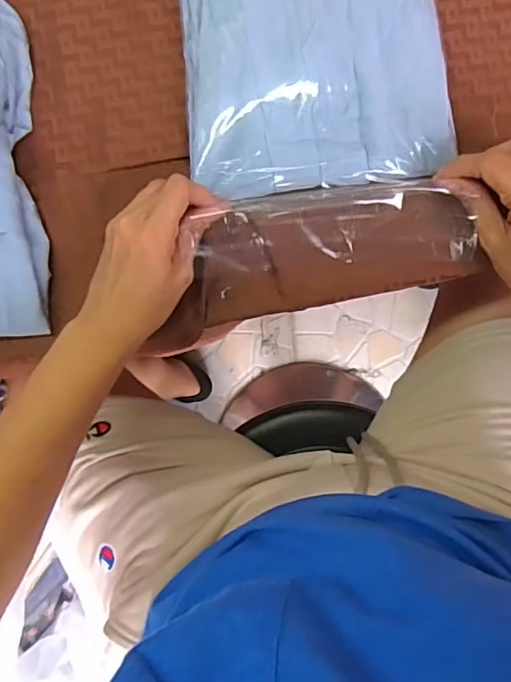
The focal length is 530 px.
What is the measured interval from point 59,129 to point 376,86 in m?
0.264

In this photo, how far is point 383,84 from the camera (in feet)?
1.325

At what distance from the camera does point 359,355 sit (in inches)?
41.75

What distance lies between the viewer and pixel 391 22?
0.397m

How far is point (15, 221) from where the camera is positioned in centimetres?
42.5

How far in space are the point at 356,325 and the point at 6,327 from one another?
2.410 ft

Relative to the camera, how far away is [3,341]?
451mm

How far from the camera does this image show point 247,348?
1081 millimetres

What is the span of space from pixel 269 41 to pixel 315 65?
4.0cm

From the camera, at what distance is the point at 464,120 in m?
0.425

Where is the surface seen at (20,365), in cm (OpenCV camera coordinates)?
(-19.2, 1.9, 45.4)

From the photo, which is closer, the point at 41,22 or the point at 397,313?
the point at 41,22

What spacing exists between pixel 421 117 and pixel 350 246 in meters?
0.117

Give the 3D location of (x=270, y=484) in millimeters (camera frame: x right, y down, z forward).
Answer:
(15, 127, 487)

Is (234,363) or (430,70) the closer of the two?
(430,70)

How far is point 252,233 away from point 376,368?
69.3 centimetres

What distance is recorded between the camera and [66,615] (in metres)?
0.771

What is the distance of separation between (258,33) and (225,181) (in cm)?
11.6

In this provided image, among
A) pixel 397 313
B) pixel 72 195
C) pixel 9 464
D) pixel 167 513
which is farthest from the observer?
pixel 397 313

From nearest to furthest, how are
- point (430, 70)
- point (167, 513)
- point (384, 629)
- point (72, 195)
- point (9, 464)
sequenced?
point (384, 629)
point (9, 464)
point (430, 70)
point (72, 195)
point (167, 513)

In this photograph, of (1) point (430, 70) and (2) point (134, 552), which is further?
(2) point (134, 552)

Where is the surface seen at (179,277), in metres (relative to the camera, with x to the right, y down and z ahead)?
(-0.056, -0.048, 0.400)

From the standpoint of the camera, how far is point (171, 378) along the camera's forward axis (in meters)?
0.904
